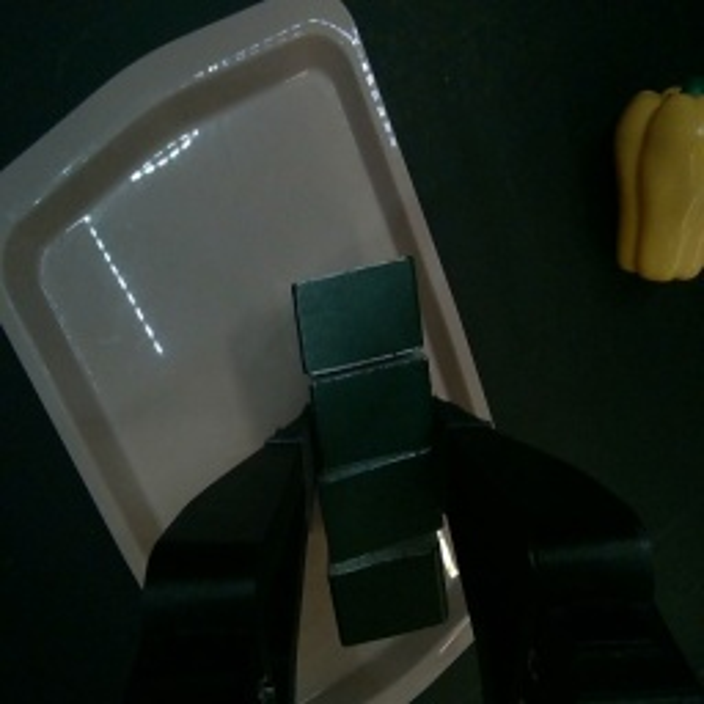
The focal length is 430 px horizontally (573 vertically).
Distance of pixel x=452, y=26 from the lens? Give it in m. 0.188m
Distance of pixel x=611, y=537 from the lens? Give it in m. 0.073m
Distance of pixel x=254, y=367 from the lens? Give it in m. 0.175m
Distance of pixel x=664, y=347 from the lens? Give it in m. 0.226m
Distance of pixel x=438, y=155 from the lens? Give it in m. 0.192m
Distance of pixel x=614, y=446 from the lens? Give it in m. 0.226m
